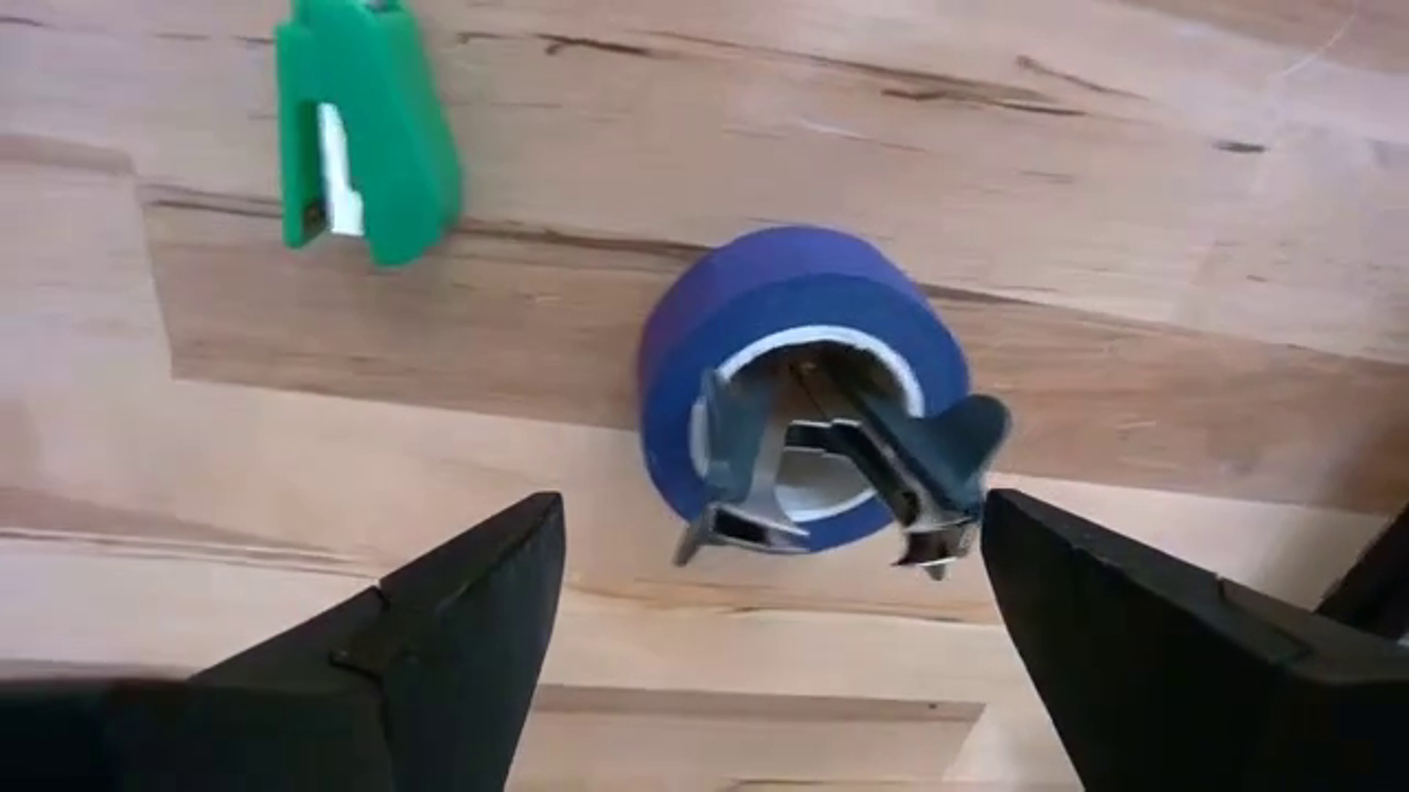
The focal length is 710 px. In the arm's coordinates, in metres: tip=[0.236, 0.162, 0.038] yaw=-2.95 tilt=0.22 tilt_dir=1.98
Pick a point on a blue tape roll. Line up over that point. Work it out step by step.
Blue tape roll: pixel (800, 278)
Spot straight below the gripper: (779, 458)
Offset right in the picture: about 0.004 m
Offset up in the picture: about 0.027 m
Picture right, in the arm's axes = (cos(yaw), sin(yaw)) = (cos(-2.95), sin(-2.95)) = (-0.982, -0.190)
Picture up, in the arm's axes = (-sin(yaw), cos(yaw)) = (0.190, -0.982)
Move = offset right * picture right + offset up * picture up = 0.004 * (-0.982, -0.190) + 0.027 * (0.190, -0.982) = (0.001, -0.027) m
New position = tip + move = (0.236, 0.162) + (0.001, -0.027) = (0.237, 0.135) m
Distance to move = sqrt(0.001^2 + (-0.027)^2) = 0.027 m
Lined up before the move (within 0.02 m)? 0.027 >= 0.02, so no
